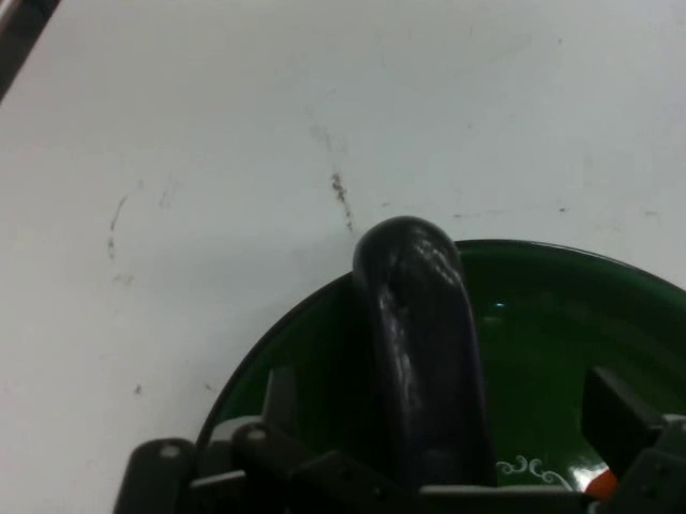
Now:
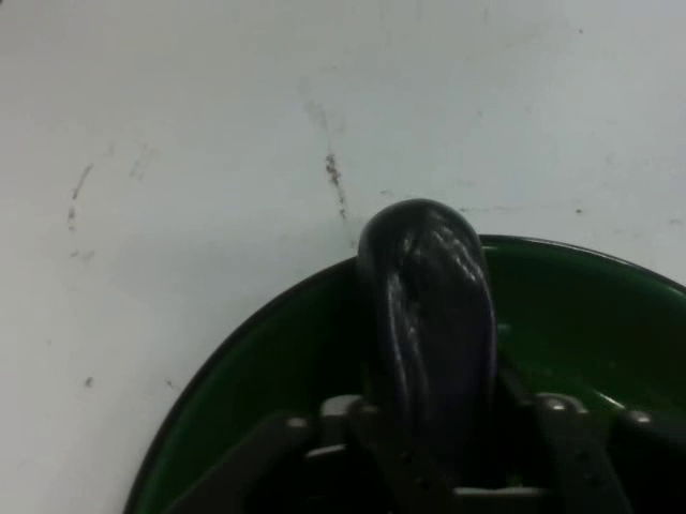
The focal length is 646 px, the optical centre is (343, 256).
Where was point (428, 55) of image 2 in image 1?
[419, 73]
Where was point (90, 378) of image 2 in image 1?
[139, 386]
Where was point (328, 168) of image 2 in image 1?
[334, 186]
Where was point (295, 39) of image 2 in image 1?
[297, 67]
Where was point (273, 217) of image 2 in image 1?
[288, 234]
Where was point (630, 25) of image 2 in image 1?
[606, 30]
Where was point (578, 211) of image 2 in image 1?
[561, 210]
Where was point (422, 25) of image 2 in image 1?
[413, 45]
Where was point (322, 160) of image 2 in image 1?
[328, 178]
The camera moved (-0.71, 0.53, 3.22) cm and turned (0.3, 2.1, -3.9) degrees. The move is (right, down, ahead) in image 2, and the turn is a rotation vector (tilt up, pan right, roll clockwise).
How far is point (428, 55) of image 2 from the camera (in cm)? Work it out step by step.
In image 1: (419, 73)
Lens distortion: small
With the camera's turn undone = (419, 73) rotated by (-0.3, -2.1, 3.9) degrees = (407, 82)
Disparity in y = 82 - 55 = 27 px
Pixels from centre = 82 - 256 = -174 px
Depth = (focal length · move down - pixels from centre · move ahead) / disparity = (646 · 0.53 - (-174) · 3.22) / 27 = (342.38 - (-560.28)) / 27 = 902.66 / 27 = 33.4 cm
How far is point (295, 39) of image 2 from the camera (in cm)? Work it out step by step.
In image 1: (297, 67)
Lens distortion: small
With the camera's turn undone = (297, 67) rotated by (-0.3, -2.1, 3.9) degrees = (286, 67)
Disparity in y = 67 - 39 = 28 px
Pixels from centre = 67 - 256 = -189 px
Depth = (focal length · move down - pixels from centre · move ahead) / disparity = (646 · 0.53 - (-189) · 3.22) / 28 = (342.38 - (-608.58)) / 28 = 950.96 / 28 = 34.0 cm
